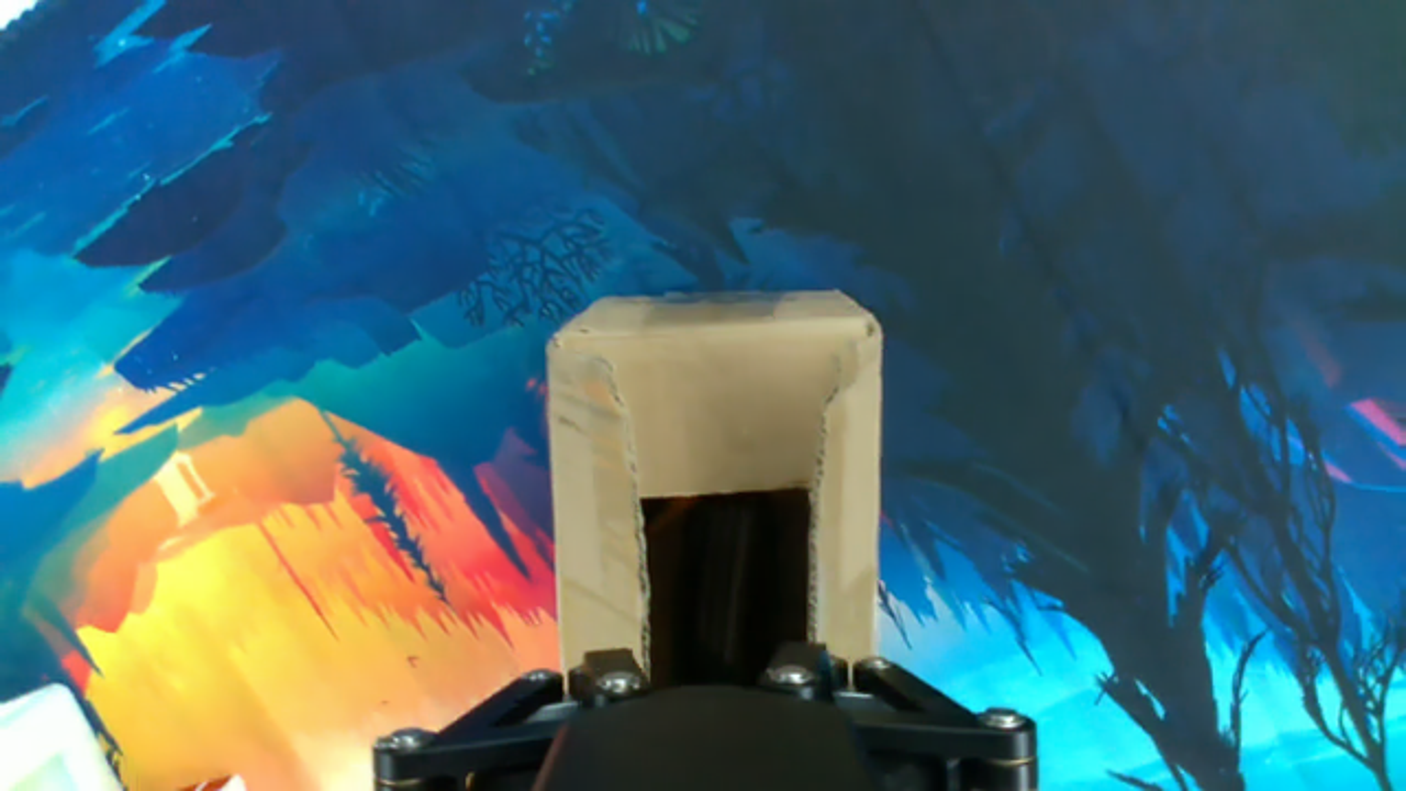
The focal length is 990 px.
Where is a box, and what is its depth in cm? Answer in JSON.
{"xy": [715, 387], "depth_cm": 31.8}
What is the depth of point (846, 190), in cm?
45.3
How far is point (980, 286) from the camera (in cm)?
45.9
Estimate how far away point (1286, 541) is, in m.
0.48
